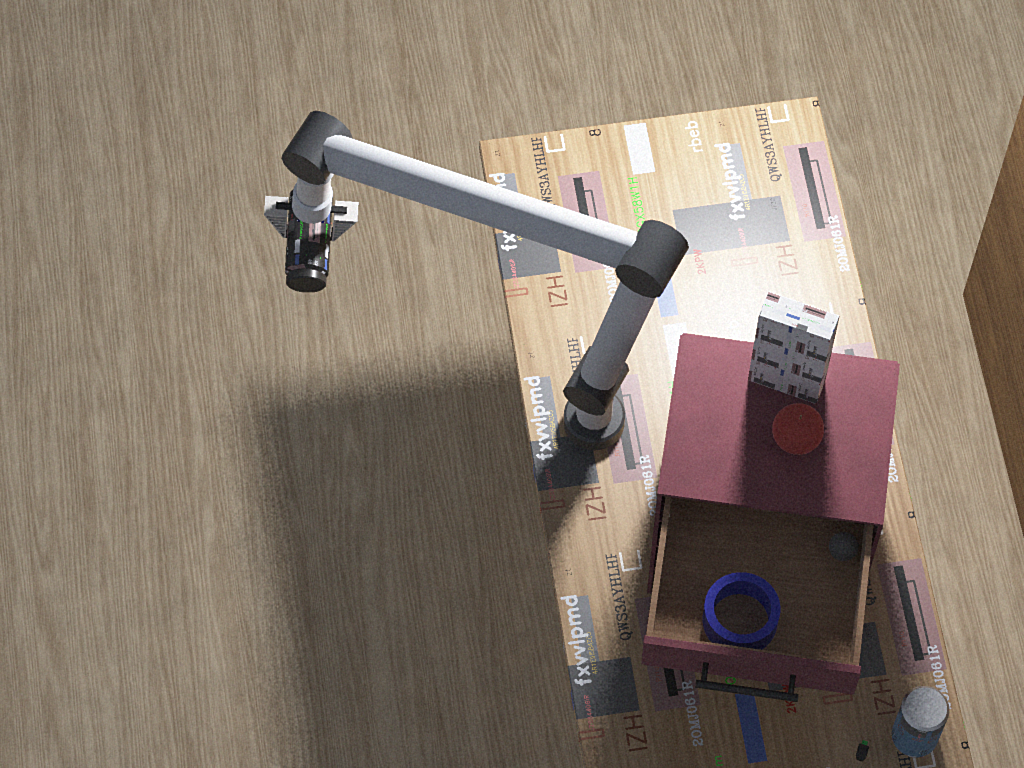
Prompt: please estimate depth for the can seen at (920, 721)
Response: About 3.76 meters.

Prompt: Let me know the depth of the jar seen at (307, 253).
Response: About 4.01 meters.

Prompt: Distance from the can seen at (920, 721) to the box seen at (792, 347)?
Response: About 0.57 meters.

